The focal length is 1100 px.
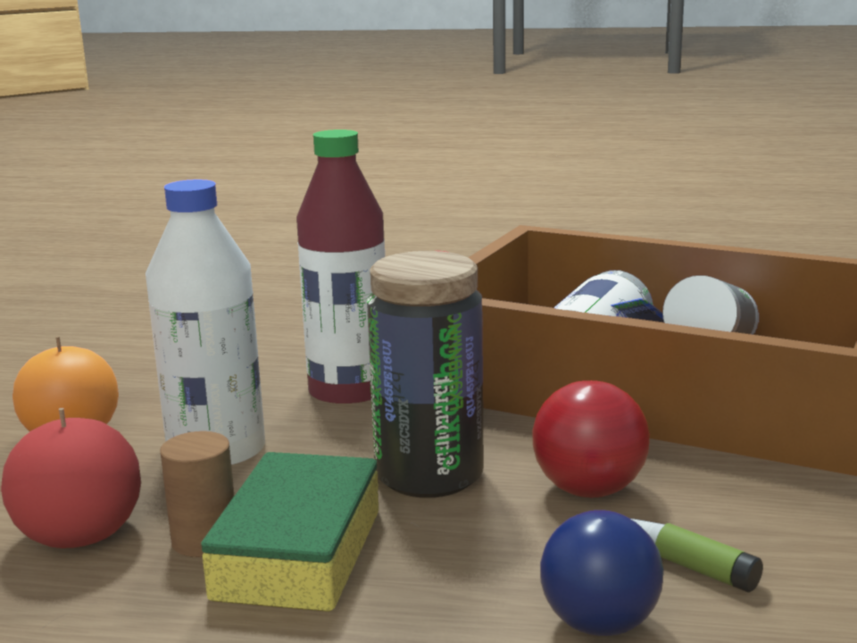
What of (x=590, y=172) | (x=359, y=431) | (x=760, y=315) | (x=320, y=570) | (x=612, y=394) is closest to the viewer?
(x=320, y=570)

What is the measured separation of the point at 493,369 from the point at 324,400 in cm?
12.3

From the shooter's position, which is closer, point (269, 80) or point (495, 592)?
point (495, 592)

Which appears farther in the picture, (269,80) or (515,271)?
(269,80)

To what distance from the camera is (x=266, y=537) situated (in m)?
0.54

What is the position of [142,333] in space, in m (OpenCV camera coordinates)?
(-0.238, 0.010, 0.914)

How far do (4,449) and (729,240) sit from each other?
0.74 metres

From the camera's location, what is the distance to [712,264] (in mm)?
842

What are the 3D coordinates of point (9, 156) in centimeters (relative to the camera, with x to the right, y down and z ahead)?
(-63.6, -25.0, 166.6)

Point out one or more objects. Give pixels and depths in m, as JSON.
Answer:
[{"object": "marker", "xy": [705, 555], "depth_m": 0.547}]

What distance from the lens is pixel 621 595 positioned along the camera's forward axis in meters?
0.48

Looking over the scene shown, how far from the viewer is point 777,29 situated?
321.4 centimetres

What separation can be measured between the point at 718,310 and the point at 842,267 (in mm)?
148

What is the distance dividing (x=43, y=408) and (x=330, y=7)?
121.18 inches

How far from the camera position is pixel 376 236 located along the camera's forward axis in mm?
741

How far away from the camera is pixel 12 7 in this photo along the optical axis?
87.70 inches

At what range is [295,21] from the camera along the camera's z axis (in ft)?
11.84

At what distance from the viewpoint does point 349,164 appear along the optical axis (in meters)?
0.73
